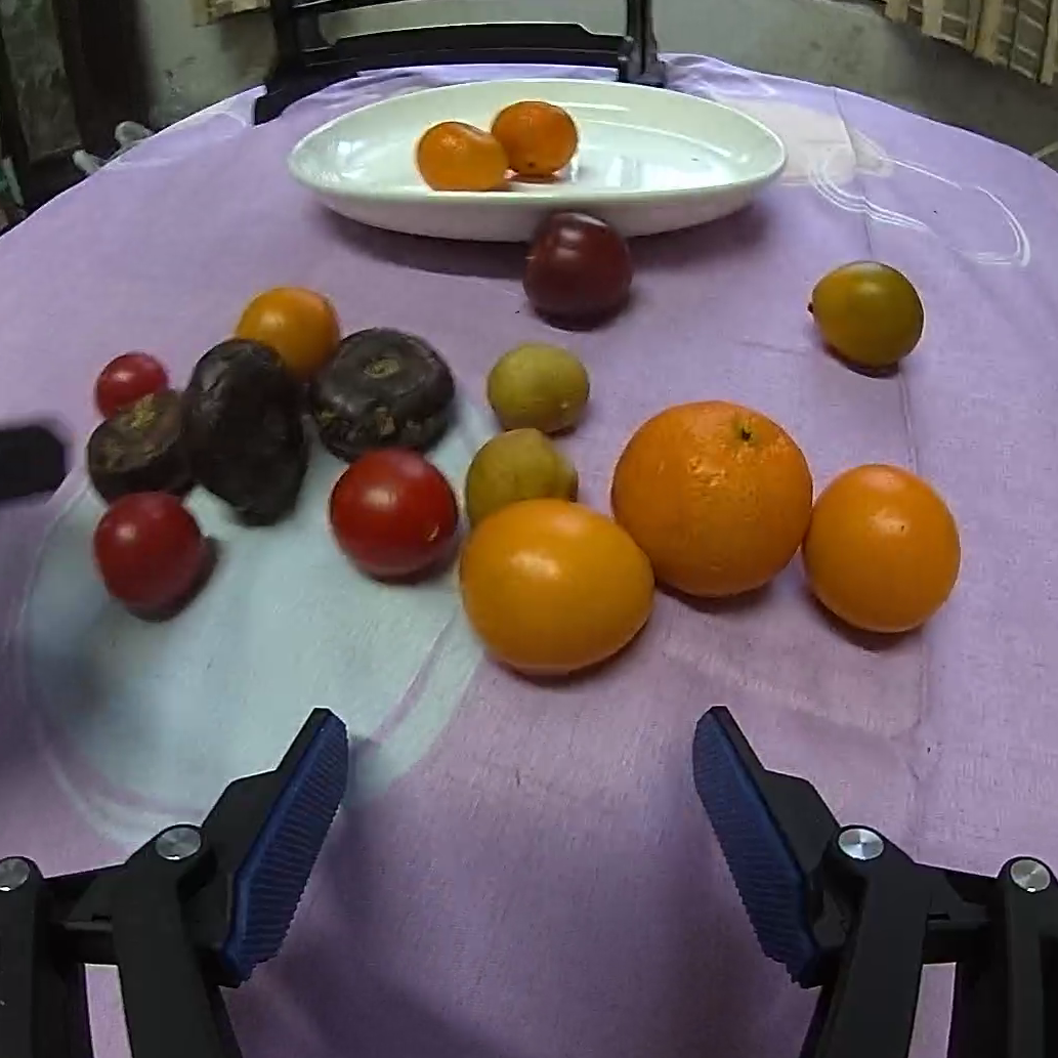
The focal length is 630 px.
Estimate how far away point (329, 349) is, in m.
0.179
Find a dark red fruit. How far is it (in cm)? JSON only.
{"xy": [579, 267], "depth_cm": 19.2}
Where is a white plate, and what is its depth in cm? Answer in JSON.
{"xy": [664, 161], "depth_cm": 29.8}
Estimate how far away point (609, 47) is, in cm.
38.2
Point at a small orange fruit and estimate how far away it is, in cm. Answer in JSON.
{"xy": [710, 490], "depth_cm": 12.3}
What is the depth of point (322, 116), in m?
0.403
